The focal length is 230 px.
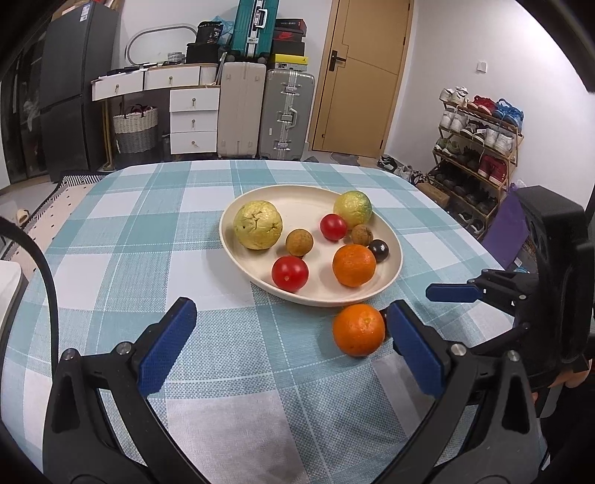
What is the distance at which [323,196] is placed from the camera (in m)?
0.38

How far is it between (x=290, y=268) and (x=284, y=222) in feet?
0.40

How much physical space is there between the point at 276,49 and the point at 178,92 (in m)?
0.85

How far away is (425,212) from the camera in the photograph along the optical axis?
447 millimetres

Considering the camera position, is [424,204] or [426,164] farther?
[426,164]

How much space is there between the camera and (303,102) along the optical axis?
1.57 meters

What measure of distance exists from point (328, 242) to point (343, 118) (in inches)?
94.54

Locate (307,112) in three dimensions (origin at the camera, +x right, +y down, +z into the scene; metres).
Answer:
(0.127, -0.953, 1.635)

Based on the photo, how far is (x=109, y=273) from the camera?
203mm

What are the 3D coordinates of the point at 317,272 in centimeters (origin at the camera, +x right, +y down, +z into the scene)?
(2.9, 4.5, 26.1)

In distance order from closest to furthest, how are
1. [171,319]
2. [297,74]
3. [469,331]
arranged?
[171,319]
[469,331]
[297,74]

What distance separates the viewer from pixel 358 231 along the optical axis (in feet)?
0.98

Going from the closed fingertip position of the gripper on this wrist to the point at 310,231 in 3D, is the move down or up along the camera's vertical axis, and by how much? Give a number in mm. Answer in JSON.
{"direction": "up", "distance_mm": 37}

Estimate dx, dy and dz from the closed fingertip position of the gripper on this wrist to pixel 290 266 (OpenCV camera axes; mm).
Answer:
(-1, -3, 87)

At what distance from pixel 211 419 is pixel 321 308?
0.15 metres

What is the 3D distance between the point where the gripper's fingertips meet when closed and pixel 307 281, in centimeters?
11.9

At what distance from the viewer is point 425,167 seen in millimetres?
2067

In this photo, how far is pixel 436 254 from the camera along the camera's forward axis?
1.059 feet

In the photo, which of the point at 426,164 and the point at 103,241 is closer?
the point at 103,241

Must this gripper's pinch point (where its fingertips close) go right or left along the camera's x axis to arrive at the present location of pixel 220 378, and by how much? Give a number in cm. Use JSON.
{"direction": "left", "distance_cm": 5.7}

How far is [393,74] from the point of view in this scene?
199.5cm

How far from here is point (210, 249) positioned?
27.0cm

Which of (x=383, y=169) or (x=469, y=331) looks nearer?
(x=469, y=331)

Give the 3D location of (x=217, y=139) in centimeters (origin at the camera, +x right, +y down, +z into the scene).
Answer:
(-58.8, -74.7, 164.9)

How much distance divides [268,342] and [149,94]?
212.3cm

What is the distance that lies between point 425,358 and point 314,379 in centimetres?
12.6

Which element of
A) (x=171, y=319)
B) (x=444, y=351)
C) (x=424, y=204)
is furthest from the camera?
(x=424, y=204)
